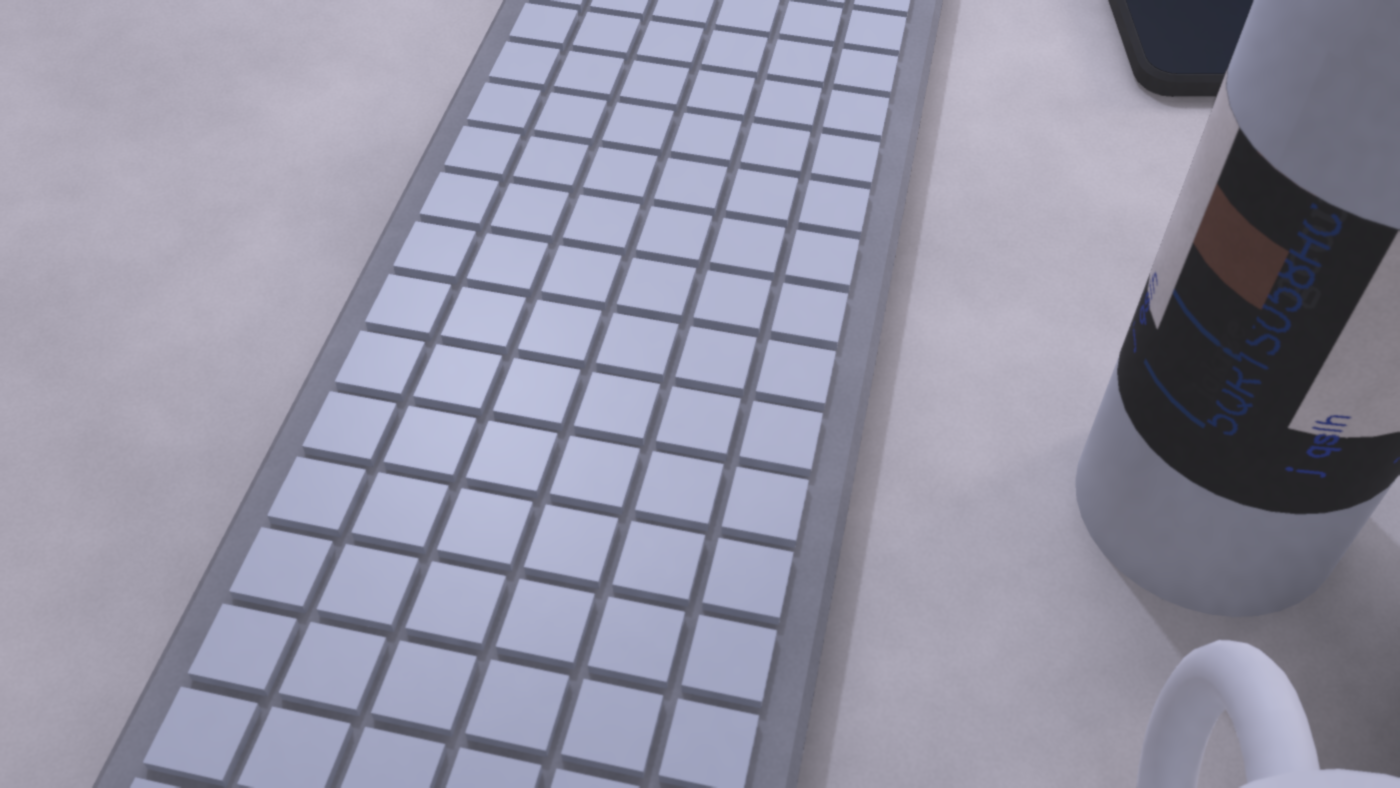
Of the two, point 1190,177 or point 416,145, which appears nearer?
point 1190,177

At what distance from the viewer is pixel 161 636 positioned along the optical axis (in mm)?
294

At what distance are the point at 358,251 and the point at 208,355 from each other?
48 mm

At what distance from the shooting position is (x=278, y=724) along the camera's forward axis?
10.38 inches

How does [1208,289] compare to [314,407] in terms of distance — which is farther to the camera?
[314,407]

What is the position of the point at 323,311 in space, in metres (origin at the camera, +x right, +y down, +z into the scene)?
(-0.097, -0.021, 0.353)

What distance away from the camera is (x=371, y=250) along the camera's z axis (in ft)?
1.205

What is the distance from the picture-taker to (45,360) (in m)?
0.342

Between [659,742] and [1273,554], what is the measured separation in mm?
130

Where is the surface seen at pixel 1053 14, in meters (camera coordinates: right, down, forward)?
(0.112, -0.120, 0.436)

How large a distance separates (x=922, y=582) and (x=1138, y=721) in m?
0.053

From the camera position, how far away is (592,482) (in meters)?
0.300

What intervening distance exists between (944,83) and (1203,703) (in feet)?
0.789

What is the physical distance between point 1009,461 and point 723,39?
6.07 inches

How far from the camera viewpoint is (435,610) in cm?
28.0

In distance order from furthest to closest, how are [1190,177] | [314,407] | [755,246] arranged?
[755,246]
[314,407]
[1190,177]

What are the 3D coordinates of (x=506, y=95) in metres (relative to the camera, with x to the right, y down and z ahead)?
(-0.054, -0.083, 0.382)

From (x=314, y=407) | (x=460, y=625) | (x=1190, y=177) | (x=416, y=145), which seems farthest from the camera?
(x=416, y=145)

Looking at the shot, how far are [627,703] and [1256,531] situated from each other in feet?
0.425

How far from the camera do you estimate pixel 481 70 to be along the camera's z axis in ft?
1.290

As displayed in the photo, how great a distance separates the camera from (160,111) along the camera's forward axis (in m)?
0.402

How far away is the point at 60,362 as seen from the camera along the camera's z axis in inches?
13.46
